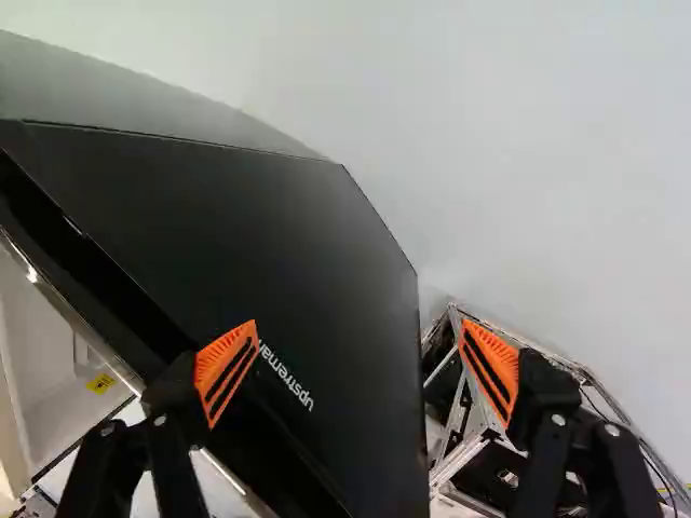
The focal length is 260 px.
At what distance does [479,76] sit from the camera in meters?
0.697

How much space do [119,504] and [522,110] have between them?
0.974 meters

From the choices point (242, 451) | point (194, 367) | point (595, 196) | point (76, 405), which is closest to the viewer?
point (194, 367)

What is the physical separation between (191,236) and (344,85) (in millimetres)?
786

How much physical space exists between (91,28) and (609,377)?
2.218 metres

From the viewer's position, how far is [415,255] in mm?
891

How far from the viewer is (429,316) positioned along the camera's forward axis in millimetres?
953

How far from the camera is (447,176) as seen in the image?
793mm

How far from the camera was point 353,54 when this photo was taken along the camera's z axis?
0.740 meters

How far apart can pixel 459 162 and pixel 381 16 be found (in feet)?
1.480

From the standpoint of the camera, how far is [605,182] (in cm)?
71.5

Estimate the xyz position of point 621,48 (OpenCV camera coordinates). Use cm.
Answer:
(67.2, -56.3, 61.3)

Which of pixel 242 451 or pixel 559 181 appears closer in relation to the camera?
pixel 242 451

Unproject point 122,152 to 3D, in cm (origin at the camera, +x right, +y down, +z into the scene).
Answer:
(-17.7, -8.9, 19.1)

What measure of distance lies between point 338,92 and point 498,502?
1090mm

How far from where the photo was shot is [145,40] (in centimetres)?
83.8

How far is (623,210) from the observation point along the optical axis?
72.6 centimetres

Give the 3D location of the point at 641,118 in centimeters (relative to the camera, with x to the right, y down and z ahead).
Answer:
(75.6, -40.3, 65.1)

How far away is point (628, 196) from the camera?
2.339ft

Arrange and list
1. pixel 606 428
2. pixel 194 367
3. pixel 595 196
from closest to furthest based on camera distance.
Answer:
pixel 606 428
pixel 194 367
pixel 595 196

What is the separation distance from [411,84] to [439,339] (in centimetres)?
79.9

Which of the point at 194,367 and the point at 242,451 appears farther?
the point at 242,451

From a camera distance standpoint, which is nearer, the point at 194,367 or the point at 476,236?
the point at 194,367
